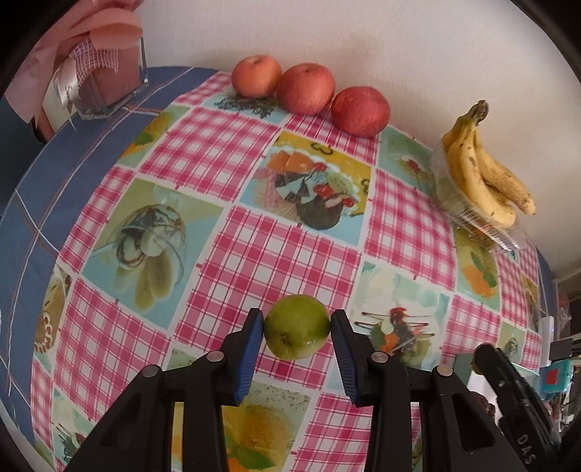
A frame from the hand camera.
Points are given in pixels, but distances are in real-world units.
The segment joining point 297,430 and point 447,304 has a length of 19.4 cm.
The segment joining point 348,163 and point 394,163 has a length of 7.8 cm.
The segment joining point 326,426 and point 177,351 has a length of 13.4 cm.
Seen from the camera, point 326,426 lies at a depth of 14.2 cm.
The camera sees point 447,304 at a depth of 19.6 cm.
In the comparison between point 394,163 and point 119,159, the closer to the camera is point 119,159.
